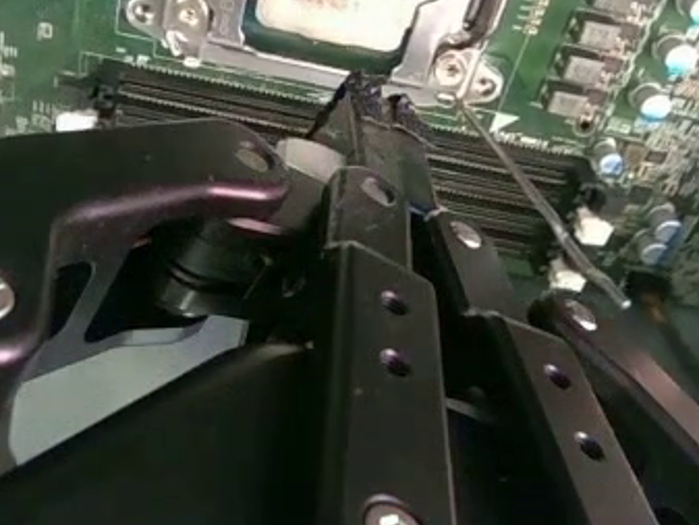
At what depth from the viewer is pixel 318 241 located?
0.110 meters

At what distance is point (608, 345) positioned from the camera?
0.378 ft

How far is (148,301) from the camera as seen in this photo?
0.351 feet

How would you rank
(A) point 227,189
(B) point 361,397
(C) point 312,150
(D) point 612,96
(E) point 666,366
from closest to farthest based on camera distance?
(B) point 361,397 < (A) point 227,189 < (C) point 312,150 < (D) point 612,96 < (E) point 666,366

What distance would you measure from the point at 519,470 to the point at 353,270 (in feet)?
0.090

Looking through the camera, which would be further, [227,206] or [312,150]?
[312,150]

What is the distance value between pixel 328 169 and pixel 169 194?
4.0cm

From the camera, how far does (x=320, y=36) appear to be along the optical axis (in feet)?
0.675

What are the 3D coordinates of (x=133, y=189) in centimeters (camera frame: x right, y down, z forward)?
(-2.4, -0.8, 9.1)

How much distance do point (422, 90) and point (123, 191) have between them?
14.5cm

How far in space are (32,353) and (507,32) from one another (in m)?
0.174

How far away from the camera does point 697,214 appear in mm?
254

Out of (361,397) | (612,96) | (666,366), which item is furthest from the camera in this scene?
(666,366)

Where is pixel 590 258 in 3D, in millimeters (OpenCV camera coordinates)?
(71, -2, 248)

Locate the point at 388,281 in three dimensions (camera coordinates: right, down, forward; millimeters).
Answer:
(4, 2, 97)

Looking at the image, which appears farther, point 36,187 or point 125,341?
point 125,341

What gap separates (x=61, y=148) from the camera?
0.090 meters

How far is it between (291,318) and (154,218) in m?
0.021

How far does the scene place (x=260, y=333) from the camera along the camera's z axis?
11.1 centimetres

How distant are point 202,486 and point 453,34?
0.168 meters

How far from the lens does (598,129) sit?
9.21 inches

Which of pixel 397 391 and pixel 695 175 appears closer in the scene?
pixel 397 391

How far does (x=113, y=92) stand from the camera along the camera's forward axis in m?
0.212
